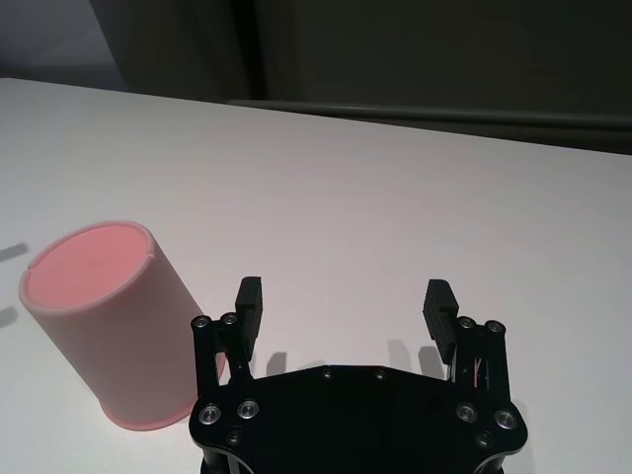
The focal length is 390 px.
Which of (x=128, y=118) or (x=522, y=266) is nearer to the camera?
(x=522, y=266)

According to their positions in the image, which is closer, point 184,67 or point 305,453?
point 305,453

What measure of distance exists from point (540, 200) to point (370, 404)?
24.5cm

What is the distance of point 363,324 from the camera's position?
0.732 feet

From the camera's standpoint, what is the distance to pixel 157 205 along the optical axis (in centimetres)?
32.8

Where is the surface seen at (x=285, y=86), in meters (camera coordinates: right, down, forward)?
(-0.078, -0.372, 0.933)

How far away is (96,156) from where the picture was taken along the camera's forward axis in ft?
1.318

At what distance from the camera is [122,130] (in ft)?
1.448

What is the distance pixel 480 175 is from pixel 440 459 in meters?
0.265

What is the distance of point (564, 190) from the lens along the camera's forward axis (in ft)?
0.960

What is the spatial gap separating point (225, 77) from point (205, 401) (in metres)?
0.892

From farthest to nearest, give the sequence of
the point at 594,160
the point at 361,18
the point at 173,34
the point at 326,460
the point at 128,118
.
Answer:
the point at 361,18 → the point at 173,34 → the point at 128,118 → the point at 594,160 → the point at 326,460

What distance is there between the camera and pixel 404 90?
84.4 cm

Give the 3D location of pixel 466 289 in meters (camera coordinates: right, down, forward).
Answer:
(0.089, 0.029, 0.234)

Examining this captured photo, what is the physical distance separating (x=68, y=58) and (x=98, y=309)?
2.122ft

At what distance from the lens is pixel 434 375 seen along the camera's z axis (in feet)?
0.645

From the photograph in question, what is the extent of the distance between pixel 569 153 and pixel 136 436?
0.372m

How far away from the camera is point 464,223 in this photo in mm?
276

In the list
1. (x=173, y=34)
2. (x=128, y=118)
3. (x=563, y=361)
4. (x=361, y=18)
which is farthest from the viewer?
(x=361, y=18)

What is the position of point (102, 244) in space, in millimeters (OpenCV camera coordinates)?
(-93, 1, 167)

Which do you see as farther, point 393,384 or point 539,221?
point 539,221

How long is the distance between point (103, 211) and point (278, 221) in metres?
0.157

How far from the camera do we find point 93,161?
0.395 metres
